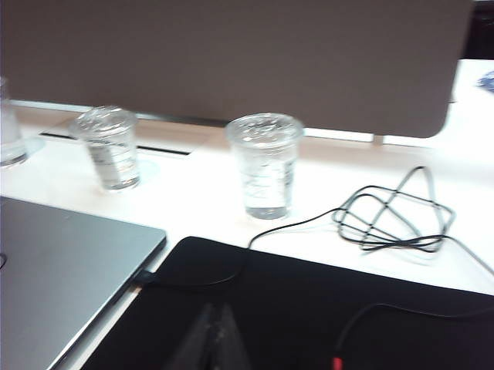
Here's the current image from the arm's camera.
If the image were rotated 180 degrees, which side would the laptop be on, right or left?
right
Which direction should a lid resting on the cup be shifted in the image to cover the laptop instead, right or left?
left
